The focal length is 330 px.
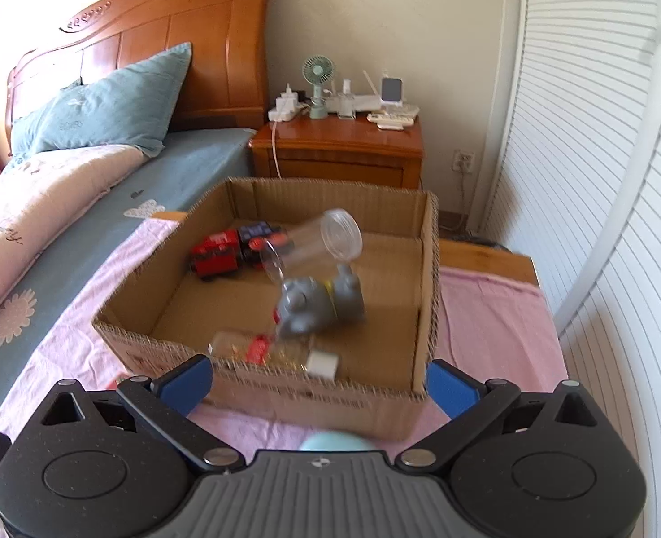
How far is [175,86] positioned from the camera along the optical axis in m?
0.885

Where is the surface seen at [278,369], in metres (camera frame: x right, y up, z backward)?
(-0.030, -0.057, -0.183)

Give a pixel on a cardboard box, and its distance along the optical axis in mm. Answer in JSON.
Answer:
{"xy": [260, 379], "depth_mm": 188}

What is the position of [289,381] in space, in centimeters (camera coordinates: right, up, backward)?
(-2.4, -6.4, -18.3)

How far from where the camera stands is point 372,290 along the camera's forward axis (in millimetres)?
320

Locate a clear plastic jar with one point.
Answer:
(318, 244)

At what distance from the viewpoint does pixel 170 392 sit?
9.2 centimetres

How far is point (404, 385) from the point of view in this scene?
24.0 centimetres

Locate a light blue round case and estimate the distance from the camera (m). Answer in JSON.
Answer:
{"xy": [332, 442], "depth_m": 0.205}

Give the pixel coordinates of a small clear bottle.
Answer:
(260, 350)

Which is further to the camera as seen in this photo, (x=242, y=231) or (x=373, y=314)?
(x=242, y=231)

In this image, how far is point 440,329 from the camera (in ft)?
0.994

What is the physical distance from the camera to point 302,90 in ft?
3.446

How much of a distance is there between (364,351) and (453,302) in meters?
0.122

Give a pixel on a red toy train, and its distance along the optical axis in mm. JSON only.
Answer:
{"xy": [217, 255], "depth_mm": 319}

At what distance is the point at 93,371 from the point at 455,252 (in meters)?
0.426

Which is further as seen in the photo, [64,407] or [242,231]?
[242,231]

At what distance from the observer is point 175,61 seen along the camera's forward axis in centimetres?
86.5

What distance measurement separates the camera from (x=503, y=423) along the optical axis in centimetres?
7.2

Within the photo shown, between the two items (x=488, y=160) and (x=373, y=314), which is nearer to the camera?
(x=373, y=314)

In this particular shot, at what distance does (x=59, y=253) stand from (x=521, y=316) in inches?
32.19

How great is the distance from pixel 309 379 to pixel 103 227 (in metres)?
0.665
